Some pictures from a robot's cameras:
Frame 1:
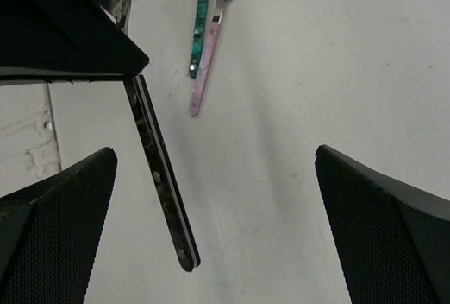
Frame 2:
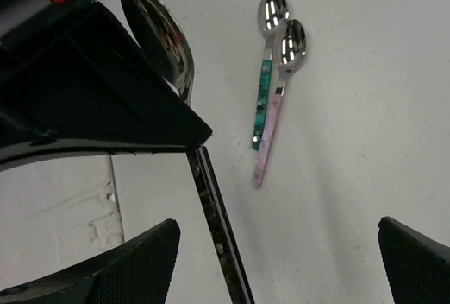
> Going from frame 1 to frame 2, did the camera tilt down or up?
up
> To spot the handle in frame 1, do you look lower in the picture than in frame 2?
no
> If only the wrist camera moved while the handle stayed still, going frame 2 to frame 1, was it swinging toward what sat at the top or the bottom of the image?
the bottom
